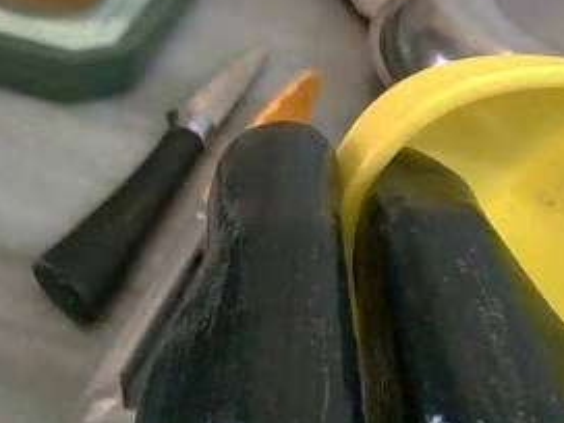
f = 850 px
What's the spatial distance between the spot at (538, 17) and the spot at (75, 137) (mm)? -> 194
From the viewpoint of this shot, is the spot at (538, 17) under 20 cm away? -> no
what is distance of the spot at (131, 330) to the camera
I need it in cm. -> 24.3
